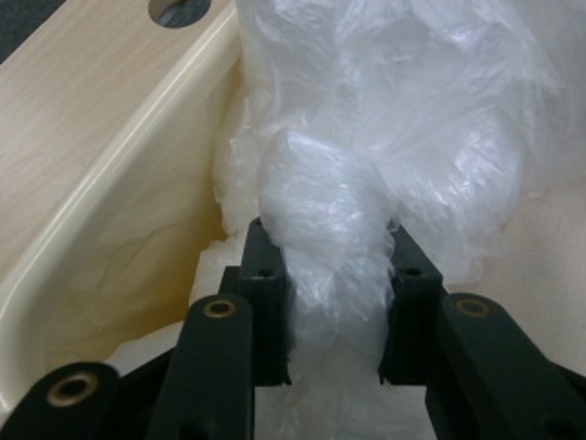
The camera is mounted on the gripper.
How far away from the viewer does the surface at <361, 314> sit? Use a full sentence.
The surface at <361, 314> sits 0.078 metres from the camera.

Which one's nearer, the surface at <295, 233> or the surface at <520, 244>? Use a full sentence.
Of the surface at <295, 233> and the surface at <520, 244>, nearest the camera position is the surface at <295, 233>.

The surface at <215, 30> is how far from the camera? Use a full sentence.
The distance between the lens and the surface at <215, 30> is 0.096 metres.

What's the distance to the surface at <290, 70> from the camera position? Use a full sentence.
The surface at <290, 70> has a depth from the camera of 0.109 metres.

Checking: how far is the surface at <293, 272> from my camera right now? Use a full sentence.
The surface at <293, 272> sits 0.081 metres from the camera.

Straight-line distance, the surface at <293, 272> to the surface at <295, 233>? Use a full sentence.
The 3D distance between the surface at <293, 272> and the surface at <295, 233> comes to 0.009 metres.

